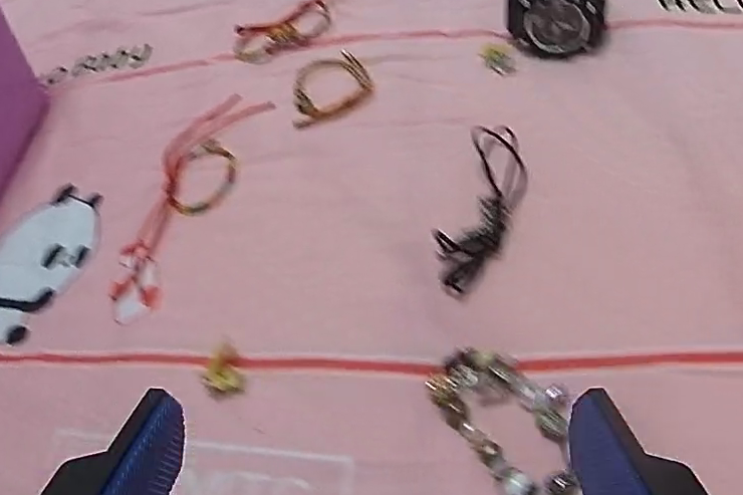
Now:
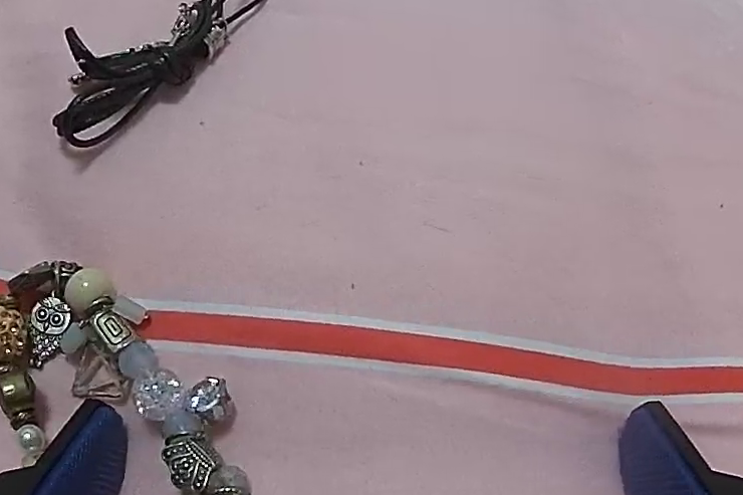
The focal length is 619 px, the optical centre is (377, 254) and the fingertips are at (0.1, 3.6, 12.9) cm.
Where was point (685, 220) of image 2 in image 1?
out of view
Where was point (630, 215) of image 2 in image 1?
[736, 281]
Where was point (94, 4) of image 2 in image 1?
[427, 203]
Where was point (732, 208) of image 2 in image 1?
out of view
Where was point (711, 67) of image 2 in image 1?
out of view
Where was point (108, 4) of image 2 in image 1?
[436, 202]
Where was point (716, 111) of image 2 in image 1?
out of view
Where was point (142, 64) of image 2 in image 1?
[477, 243]
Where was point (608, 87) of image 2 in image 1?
[718, 204]
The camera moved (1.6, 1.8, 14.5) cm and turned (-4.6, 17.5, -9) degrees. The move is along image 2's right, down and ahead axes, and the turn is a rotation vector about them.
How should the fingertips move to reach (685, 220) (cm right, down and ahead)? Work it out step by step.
In image 1: out of view, so can't triangulate
Depth ≈ 13.9 cm
Right of the camera ≈ 7.6 cm
Down from the camera ≈ -0.8 cm
Offset = (right, down, depth) - fingertips = (7.6, -0.8, 13.9) - (0.1, 3.6, 12.9) = (7.5, -4.4, 1.0) cm
Between the fingers? no
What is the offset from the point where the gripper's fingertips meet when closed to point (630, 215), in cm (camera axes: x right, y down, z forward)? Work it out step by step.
In image 1: (736, 281)
Lens distortion: too large to triangulate
Depth ≈ 13.6 cm
Right of the camera ≈ 5.9 cm
Down from the camera ≈ -0.9 cm
Offset = (right, down, depth) - fingertips = (5.9, -0.9, 13.6) - (0.1, 3.6, 12.9) = (5.8, -4.5, 0.7) cm
Between the fingers? no
